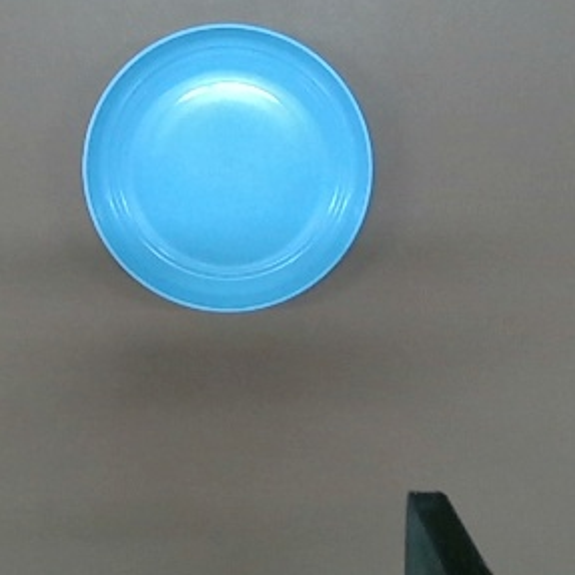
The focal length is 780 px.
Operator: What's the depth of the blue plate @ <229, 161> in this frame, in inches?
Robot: 21.5 in
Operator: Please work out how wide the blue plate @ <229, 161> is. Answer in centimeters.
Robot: 19.8 cm
